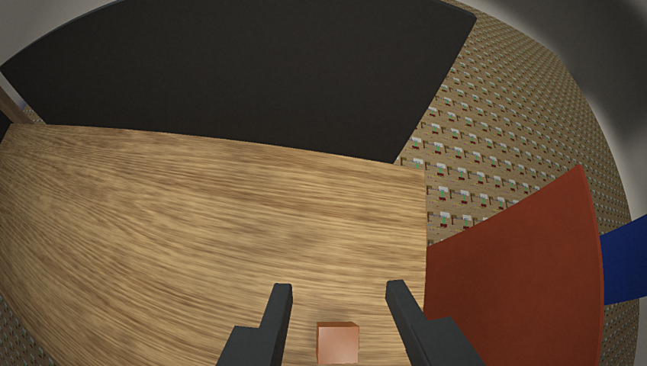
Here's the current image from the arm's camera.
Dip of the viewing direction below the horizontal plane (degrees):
65
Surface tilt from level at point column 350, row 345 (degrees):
0
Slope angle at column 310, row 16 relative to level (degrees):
90
